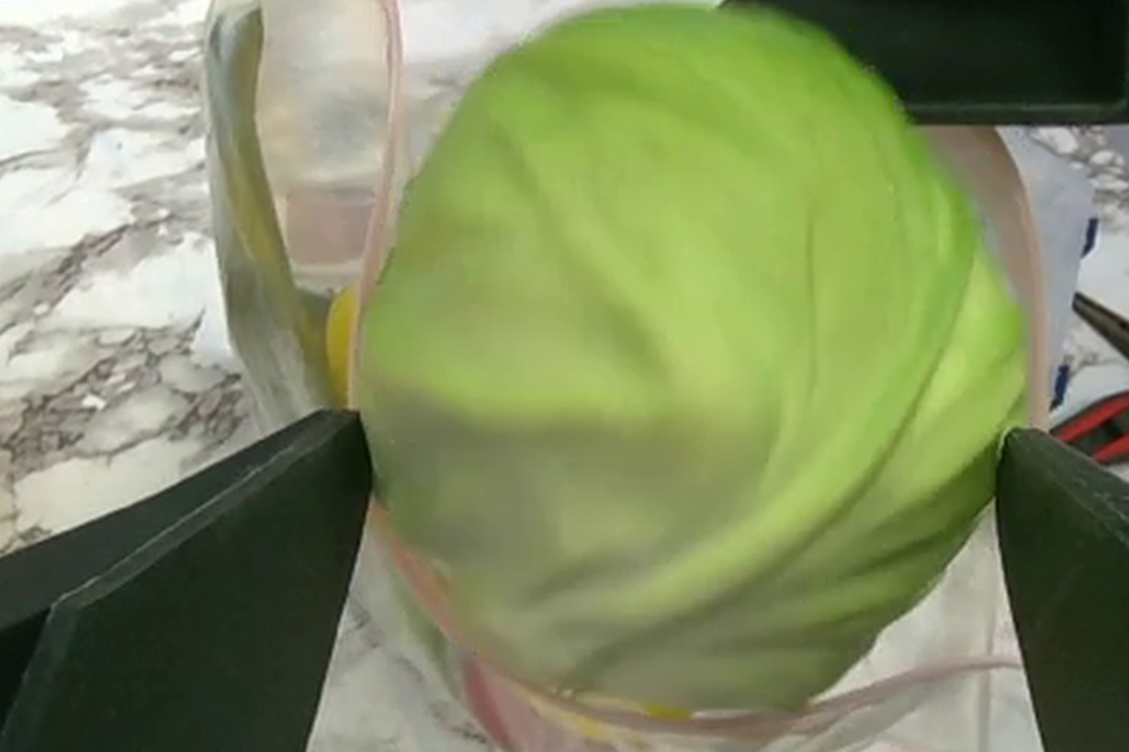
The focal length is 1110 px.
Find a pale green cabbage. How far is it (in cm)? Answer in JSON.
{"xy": [696, 353], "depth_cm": 12.1}
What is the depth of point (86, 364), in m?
0.45
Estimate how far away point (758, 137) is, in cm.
13.3
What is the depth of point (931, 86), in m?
0.19
